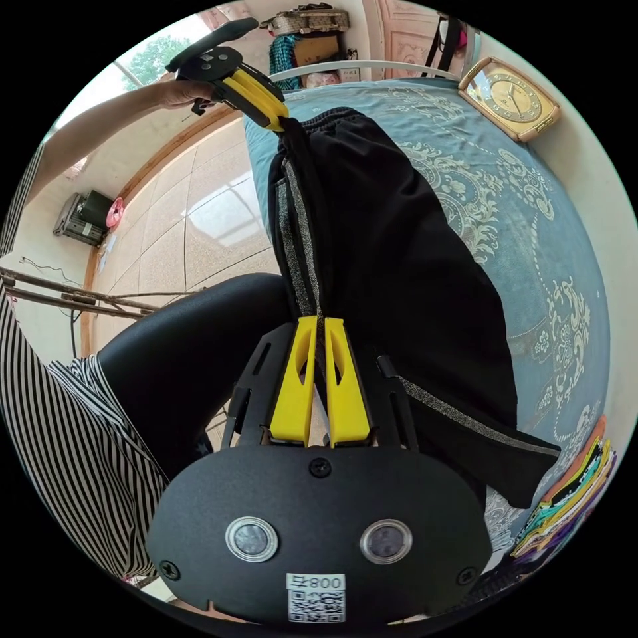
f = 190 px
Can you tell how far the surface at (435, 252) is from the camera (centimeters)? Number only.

18.3

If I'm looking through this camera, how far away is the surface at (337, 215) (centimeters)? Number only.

19.9

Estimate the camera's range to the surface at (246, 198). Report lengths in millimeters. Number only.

883

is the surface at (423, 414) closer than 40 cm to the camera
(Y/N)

Y

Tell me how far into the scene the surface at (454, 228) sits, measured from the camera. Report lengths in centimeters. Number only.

20.5

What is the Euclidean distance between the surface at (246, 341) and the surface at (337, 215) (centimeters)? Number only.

18.3

